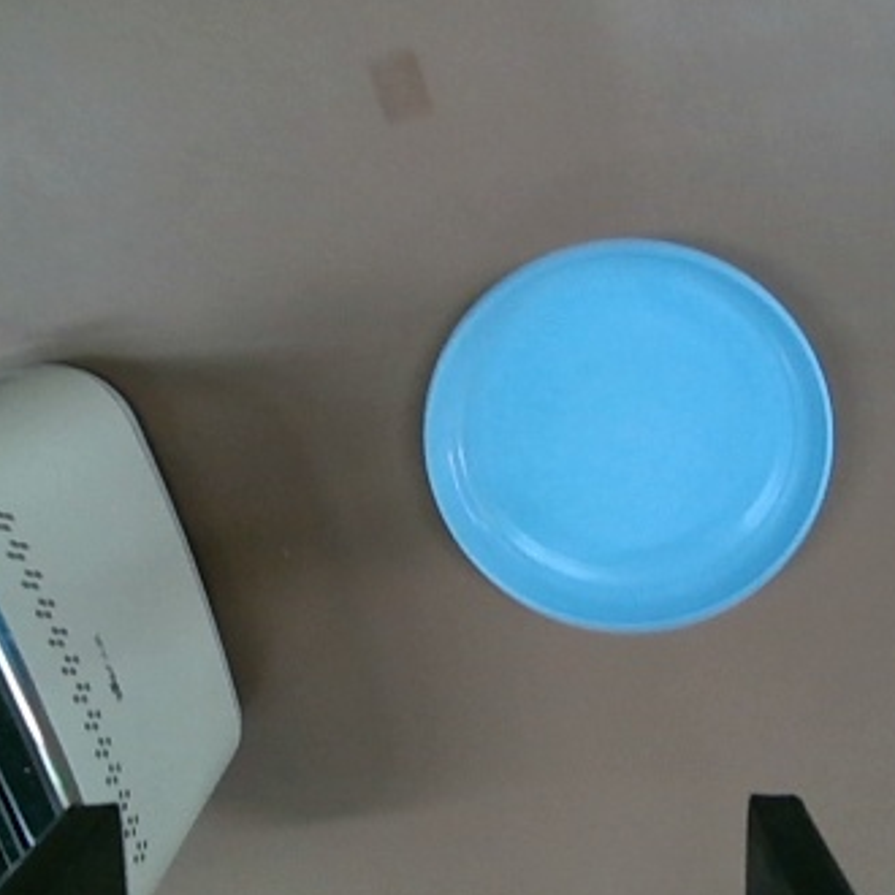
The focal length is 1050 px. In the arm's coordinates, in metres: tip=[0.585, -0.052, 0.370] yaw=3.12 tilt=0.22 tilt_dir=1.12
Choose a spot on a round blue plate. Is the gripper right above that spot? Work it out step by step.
Round blue plate: at (630, 413)
Going straight down, the gripper lands at: (558, 337)
Offset right in the picture: about 0.036 m
Offset up in the picture: about -0.039 m
Picture right, in the arm's axes = (cos(yaw), sin(yaw)) = (cos(3.12), sin(3.12)) = (-1.000, 0.022)
Picture up, in the arm's axes = (-sin(yaw), cos(yaw)) = (-0.022, -1.000)
Move = offset right * picture right + offset up * picture up = 0.036 * (-1.000, 0.022) + (-0.039) * (-0.022, -1.000) = (-0.035, 0.040) m
Target = tip + move = (0.585, -0.052) + (-0.035, 0.040) = (0.550, -0.012) m
Length of the move = sqrt((-0.035)^2 + 0.040^2) = 0.053 m
Lined up (within 0.02 m)? 0.053 >= 0.02, so no
